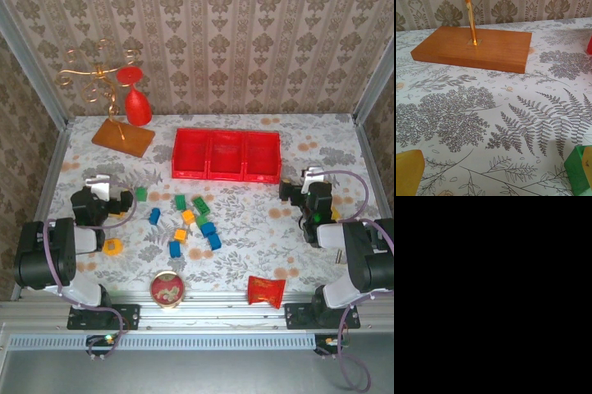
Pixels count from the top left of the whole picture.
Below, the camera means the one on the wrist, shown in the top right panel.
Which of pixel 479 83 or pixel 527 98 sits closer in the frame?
pixel 527 98

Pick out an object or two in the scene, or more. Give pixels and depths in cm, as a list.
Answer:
- adjacent green block [576,165]: 13.3 cm

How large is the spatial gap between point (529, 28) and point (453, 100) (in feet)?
0.91

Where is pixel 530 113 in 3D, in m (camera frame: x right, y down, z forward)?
(0.048, 0.020, 0.208)

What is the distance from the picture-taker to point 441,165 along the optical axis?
16.7cm

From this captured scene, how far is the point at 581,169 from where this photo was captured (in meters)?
0.12

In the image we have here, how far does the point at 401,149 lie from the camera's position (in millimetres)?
182

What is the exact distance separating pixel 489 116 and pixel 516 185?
0.09m

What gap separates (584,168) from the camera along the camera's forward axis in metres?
0.09

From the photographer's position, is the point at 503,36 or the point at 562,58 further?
the point at 503,36

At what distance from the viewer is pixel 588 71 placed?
26.2cm

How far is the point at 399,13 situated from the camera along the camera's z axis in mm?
388

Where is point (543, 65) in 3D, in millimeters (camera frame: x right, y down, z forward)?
(88, -57, 277)

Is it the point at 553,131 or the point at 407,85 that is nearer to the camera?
the point at 553,131

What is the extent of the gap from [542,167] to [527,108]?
0.08 meters

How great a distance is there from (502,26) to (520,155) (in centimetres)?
33.6

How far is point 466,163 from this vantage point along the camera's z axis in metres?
0.17

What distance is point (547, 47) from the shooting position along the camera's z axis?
321 millimetres
